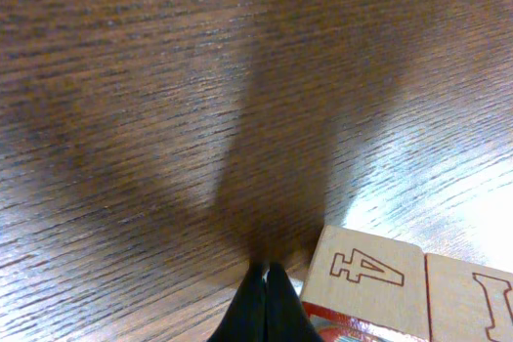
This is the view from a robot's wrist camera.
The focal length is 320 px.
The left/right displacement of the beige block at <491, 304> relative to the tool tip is 58 mm to the right.
